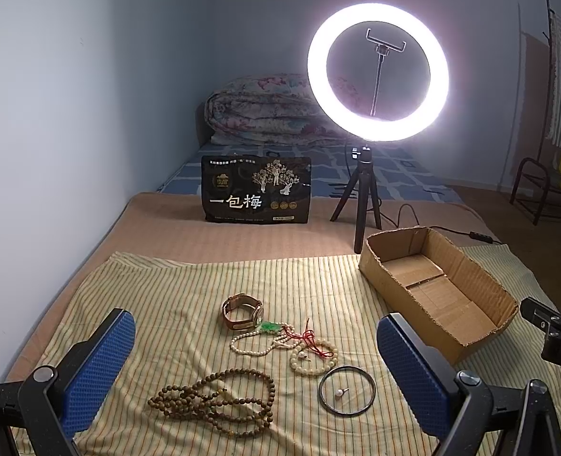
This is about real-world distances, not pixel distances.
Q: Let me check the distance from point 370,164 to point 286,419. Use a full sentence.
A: From point 370,164 to point 286,419 it is 46.6 centimetres.
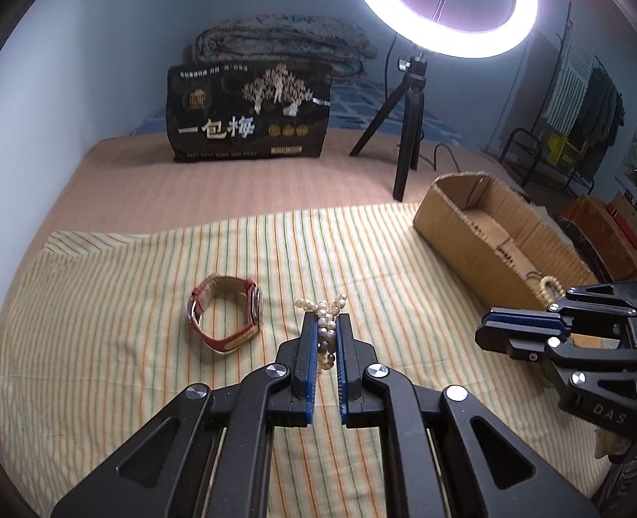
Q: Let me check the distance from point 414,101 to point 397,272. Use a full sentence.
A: From point 414,101 to point 397,272 it is 23.2 centimetres.
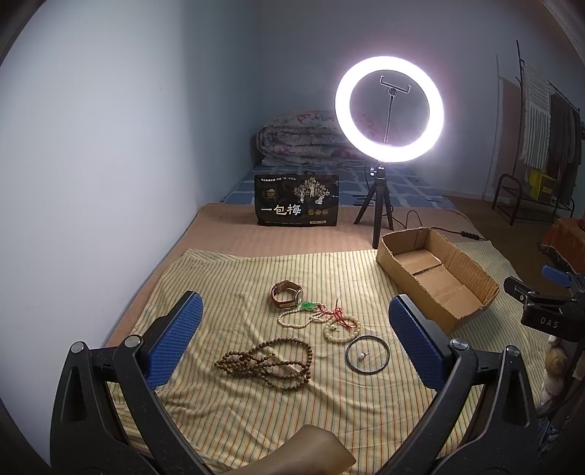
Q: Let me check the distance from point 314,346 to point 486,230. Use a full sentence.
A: From point 314,346 to point 486,230 it is 169.7 centimetres.
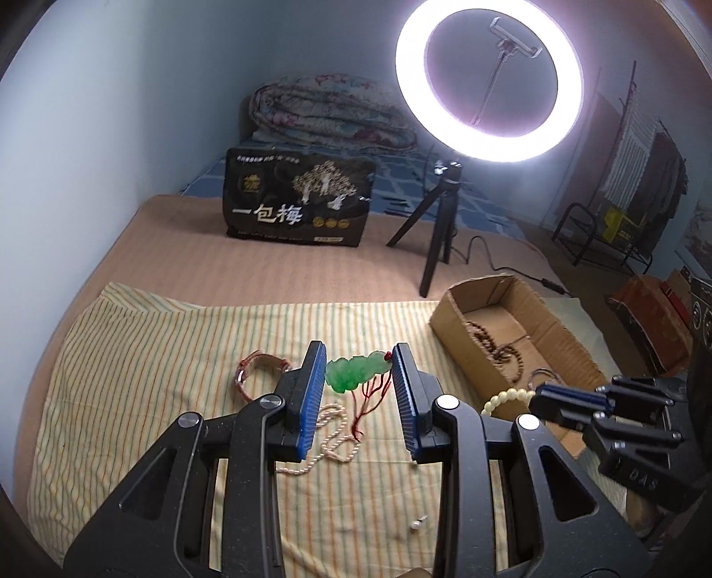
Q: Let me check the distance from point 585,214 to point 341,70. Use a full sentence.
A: From point 585,214 to point 341,70 it is 204.4 centimetres.
